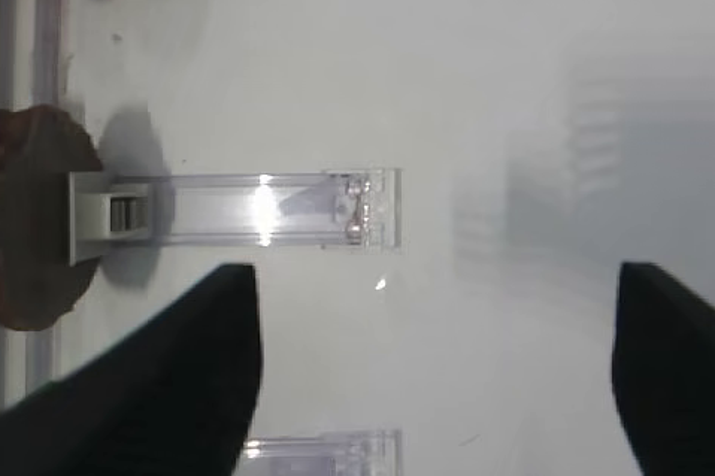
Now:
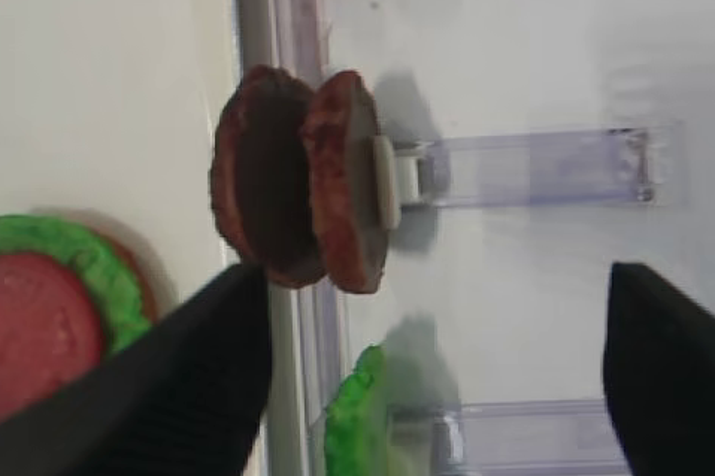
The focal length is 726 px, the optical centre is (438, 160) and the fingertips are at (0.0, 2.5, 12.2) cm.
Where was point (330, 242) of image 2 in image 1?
out of view
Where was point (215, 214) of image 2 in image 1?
out of view
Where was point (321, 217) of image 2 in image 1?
out of view
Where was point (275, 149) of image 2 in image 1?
out of view
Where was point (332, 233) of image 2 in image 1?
out of view
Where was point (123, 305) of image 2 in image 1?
out of view
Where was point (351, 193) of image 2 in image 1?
[0, 230]
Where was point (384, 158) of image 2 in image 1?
[69, 196]
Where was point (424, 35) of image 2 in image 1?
[163, 71]
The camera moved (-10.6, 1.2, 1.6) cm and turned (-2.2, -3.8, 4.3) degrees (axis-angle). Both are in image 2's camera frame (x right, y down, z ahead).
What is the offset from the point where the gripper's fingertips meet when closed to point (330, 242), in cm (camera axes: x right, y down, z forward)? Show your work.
Same point in image 1: out of view, so can't triangulate
Depth by eye: about 25.7 cm
Right of the camera = (x - centre x) * depth / focal length = (330 - 438) * 25.7 / 726 = -3.8 cm
Down from the camera = (y - centre y) * depth / focal length = (242 - 160) * 25.7 / 726 = 2.9 cm
Offset = (right, down, depth) - fingertips = (-3.8, 2.9, 25.7) - (0.0, 2.5, 12.2) = (-3.8, 0.4, 13.5) cm
Would closing now pinch that exact spot? no
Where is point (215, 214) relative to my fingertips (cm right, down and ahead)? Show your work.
Same point in image 1: out of view, so can't triangulate
Depth by eye: about 26.1 cm
Right of the camera = (x - centre x) * depth / focal length = (215 - 438) * 26.1 / 726 = -8.0 cm
Down from the camera = (y - centre y) * depth / focal length = (214 - 160) * 26.1 / 726 = 1.9 cm
Offset = (right, down, depth) - fingertips = (-8.0, 1.9, 26.1) - (0.0, 2.5, 12.2) = (-8.0, -0.6, 13.9) cm
Would closing now pinch that exact spot? no
